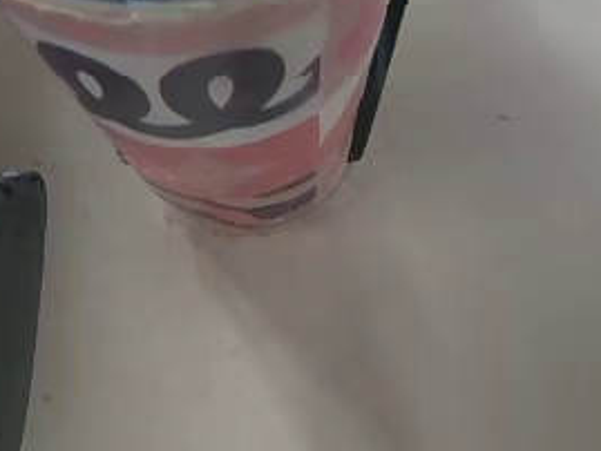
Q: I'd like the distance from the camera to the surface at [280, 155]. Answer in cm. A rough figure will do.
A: ~15 centimetres.
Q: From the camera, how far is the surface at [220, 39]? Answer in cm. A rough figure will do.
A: ~11 centimetres.
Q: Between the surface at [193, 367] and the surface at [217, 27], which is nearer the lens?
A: The surface at [217, 27].
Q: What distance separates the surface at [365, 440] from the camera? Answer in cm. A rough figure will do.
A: ~18 centimetres.
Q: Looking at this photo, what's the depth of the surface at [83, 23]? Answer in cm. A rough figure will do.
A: ~10 centimetres.
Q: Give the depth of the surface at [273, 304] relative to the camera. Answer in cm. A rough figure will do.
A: ~20 centimetres.
